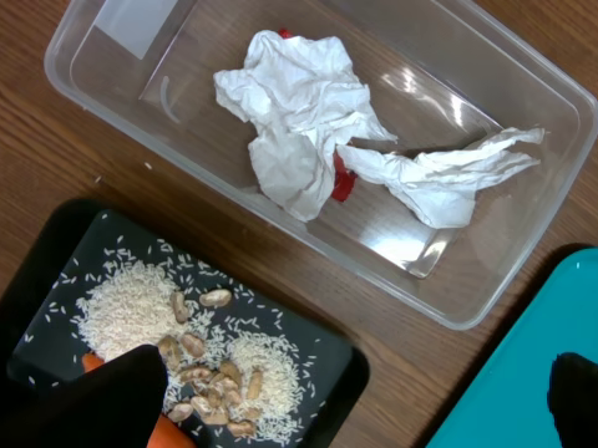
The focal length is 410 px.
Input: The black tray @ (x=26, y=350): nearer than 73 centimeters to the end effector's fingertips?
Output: yes
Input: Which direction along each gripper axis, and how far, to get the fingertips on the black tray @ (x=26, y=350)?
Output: left 27.3 centimeters / down 16.4 centimeters / forward 17.8 centimeters
